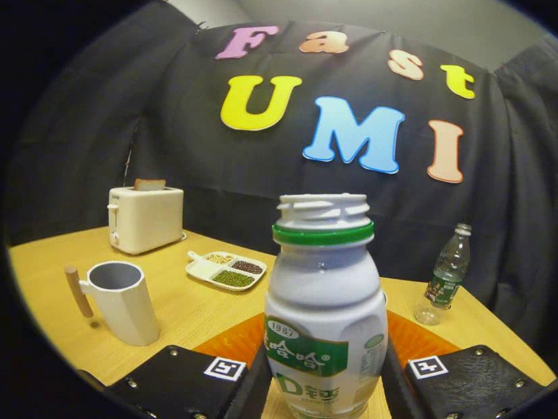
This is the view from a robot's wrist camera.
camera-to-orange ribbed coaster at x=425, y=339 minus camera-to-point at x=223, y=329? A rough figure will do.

Approximately -19 cm.

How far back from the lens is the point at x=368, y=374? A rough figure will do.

About 7 cm.

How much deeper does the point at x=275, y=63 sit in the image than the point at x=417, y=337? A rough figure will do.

Roughly 68 cm farther from the camera.

